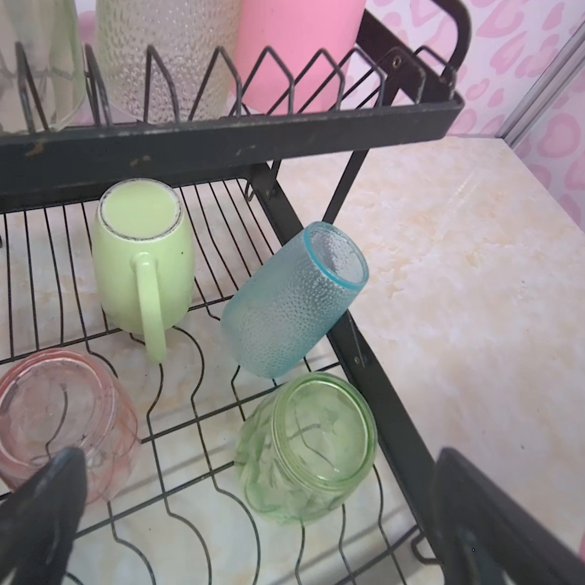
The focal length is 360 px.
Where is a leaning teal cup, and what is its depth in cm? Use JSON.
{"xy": [289, 302], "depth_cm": 26.4}
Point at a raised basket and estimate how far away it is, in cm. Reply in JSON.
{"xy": [142, 132], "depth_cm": 11.9}
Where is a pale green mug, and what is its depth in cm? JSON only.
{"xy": [142, 268], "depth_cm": 24.5}
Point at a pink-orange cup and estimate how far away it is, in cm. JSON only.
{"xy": [57, 420], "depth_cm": 19.3}
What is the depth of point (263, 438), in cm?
21.9
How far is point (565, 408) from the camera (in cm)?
38.3
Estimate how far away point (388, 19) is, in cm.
50.5
